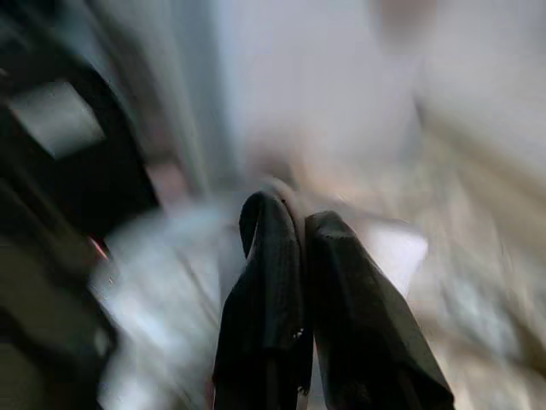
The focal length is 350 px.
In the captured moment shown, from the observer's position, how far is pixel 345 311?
0.061m

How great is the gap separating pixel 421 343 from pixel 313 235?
0.032 meters

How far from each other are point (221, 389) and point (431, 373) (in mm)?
36

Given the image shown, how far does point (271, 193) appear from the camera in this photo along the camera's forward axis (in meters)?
0.094

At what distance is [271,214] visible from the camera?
8.2cm

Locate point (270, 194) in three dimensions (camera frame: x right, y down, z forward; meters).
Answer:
(-0.001, -0.002, 0.094)

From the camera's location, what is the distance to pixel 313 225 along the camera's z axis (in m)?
0.085

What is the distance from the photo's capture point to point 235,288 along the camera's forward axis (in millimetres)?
66

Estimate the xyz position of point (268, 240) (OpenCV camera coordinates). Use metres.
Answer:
(-0.001, 0.008, 0.073)

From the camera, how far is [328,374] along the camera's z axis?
6.3 cm

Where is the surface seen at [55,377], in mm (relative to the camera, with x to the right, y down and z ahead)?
(-516, 418, 818)

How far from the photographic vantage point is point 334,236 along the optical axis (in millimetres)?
75

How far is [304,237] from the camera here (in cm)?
8.7

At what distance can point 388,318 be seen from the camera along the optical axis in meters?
0.060

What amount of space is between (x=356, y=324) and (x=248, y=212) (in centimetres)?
4.3
